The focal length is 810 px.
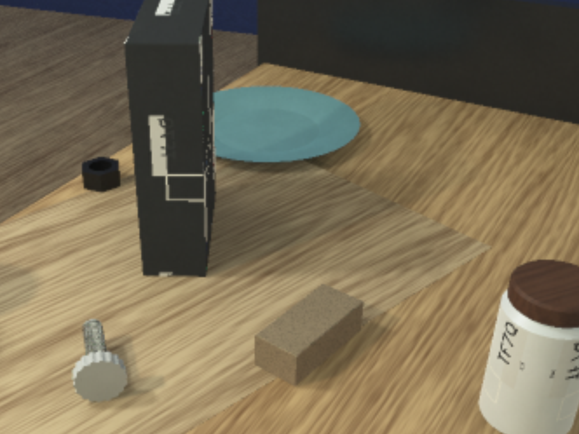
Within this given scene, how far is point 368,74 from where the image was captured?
43.66 inches

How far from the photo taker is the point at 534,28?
0.986 meters

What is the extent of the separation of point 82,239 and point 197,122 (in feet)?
0.645

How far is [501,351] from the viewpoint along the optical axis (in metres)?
0.534

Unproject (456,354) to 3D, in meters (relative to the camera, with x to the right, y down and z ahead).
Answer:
(0.126, 0.105, 0.632)

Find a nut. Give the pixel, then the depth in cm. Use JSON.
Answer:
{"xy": [102, 175], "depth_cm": 82.7}

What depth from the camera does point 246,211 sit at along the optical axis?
81.0cm

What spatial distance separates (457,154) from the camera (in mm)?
934

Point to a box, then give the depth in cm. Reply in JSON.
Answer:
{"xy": [173, 128], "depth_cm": 63.7}

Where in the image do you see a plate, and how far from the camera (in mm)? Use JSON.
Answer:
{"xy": [279, 124], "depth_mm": 983}

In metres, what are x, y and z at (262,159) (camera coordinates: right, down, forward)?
(-0.030, -0.061, 0.879)

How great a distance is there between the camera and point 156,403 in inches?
22.41

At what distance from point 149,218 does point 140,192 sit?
1.00 inches

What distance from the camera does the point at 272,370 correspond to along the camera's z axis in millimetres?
599

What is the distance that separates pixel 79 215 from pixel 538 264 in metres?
0.448

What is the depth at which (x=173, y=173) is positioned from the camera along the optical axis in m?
0.657

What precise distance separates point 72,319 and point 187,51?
234 mm
